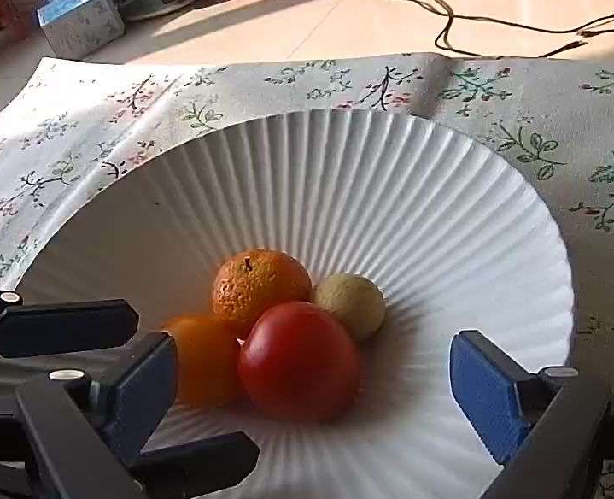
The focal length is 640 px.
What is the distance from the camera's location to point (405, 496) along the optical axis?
15.6cm

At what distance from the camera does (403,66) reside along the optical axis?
0.332m

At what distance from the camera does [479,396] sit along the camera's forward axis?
0.114m

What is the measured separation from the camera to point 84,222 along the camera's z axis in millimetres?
260

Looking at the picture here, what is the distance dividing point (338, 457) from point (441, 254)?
0.081 meters

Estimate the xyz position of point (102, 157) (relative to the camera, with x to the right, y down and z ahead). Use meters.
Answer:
(-0.127, -0.056, 0.379)

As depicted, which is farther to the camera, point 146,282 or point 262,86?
point 262,86

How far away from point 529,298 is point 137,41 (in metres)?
1.315

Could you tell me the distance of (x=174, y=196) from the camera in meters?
0.270

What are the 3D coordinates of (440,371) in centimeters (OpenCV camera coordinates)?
(4.1, 3.8, 19.3)

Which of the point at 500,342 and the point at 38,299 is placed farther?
the point at 38,299

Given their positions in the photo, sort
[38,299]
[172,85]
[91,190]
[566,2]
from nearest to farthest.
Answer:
[38,299] → [91,190] → [172,85] → [566,2]

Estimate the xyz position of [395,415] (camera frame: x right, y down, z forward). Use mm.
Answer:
(27, 51, 189)

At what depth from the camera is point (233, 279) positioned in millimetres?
223

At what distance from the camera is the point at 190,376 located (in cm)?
20.5

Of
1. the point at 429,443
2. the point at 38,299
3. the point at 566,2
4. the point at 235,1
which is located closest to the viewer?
the point at 429,443

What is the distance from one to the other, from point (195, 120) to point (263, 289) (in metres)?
0.182

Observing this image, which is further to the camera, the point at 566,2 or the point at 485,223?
the point at 566,2

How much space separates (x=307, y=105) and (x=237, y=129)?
0.079 m

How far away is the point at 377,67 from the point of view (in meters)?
0.342

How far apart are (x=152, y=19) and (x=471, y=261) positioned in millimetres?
1365

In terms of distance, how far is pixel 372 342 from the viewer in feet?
0.720

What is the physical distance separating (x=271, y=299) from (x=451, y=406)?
7.2cm
